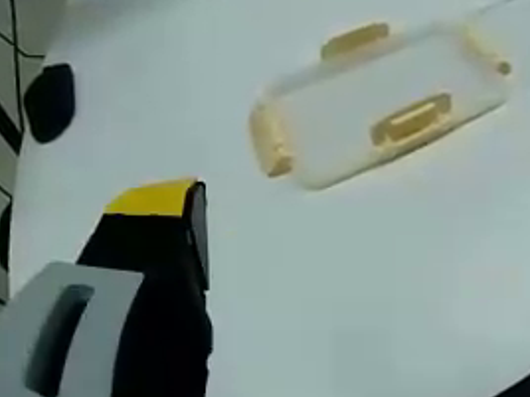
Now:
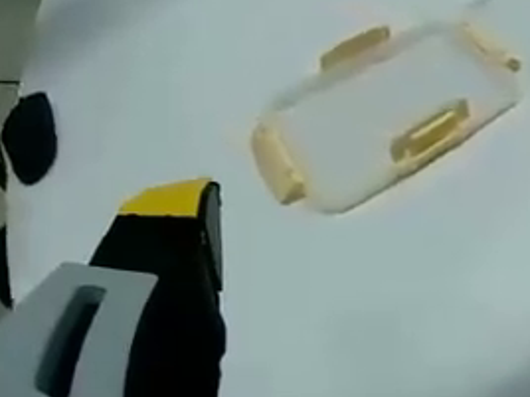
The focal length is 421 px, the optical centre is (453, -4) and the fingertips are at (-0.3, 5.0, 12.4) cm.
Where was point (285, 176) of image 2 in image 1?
[273, 151]
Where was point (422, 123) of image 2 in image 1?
[402, 111]
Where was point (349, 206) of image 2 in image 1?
[330, 182]
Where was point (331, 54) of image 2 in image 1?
[331, 44]
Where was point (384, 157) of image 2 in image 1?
[367, 140]
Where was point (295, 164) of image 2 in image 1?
[284, 140]
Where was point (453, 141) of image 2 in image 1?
[437, 132]
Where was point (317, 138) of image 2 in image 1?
[309, 121]
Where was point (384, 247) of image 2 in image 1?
[357, 223]
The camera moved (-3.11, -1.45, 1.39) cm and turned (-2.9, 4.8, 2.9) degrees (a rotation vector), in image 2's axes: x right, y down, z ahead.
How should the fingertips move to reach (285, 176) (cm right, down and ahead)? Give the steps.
In image 1: (273, 151)
Lens distortion: large, but it has little effect on this depth
Corrected for the turn = (273, 151) rotated by (2.9, -4.8, -2.9) degrees = (241, 143)
Shift in x = 241 - 285 = -44 px
Pixels from centre = 241 - 453 = -212 px
Depth = (focal length × move right - pixels from centre × move ahead) / shift = (421 × (-3.11) - (-212) × 1.39) / (-44) = (-1309.31 - (-294.68)) / (-44) = -1014.63 / (-44) = 23.1 cm
Right of the camera ≈ -10.6 cm
Down from the camera ≈ 11.4 cm
Offset = (right, down, depth) - fingertips = (-10.6, 11.4, 23.1) - (-0.3, 5.0, 12.4) = (-10.3, 6.4, 10.7) cm
Would the fingertips close on that exact spot? no
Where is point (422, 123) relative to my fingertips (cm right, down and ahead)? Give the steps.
In image 1: (402, 111)
Lens distortion: small
Corrected for the turn = (402, 111) rotated by (2.9, -4.8, -2.9) degrees = (372, 93)
Shift in x = 372 - 422 = -50 px
Pixels from centre = 372 - 453 = -81 px
Depth = (focal length × move right - pixels from centre × move ahead) / shift = (421 × (-3.11) - (-81) × 1.39) / (-50) = (-1309.31 - (-112.59)) / (-50) = -1196.72 / (-50) = 23.9 cm
Right of the camera ≈ -1.9 cm
Down from the camera ≈ 7.5 cm
Offset = (right, down, depth) - fingertips = (-1.9, 7.5, 23.9) - (-0.3, 5.0, 12.4) = (-1.6, 2.5, 11.5) cm
Would the fingertips close on that exact spot? no
